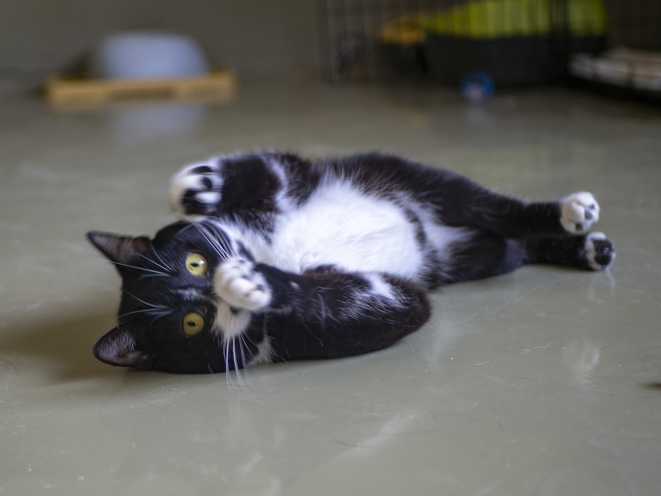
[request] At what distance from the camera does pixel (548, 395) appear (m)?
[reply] Around 0.551 meters
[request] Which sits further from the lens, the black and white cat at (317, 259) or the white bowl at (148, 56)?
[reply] The white bowl
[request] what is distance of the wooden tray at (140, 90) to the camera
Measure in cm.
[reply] Around 200.8 centimeters
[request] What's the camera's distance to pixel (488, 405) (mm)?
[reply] Around 546 millimeters
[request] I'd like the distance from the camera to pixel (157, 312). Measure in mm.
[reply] Around 587 millimeters
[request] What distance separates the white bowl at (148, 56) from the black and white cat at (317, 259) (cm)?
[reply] Around 150.8 centimeters
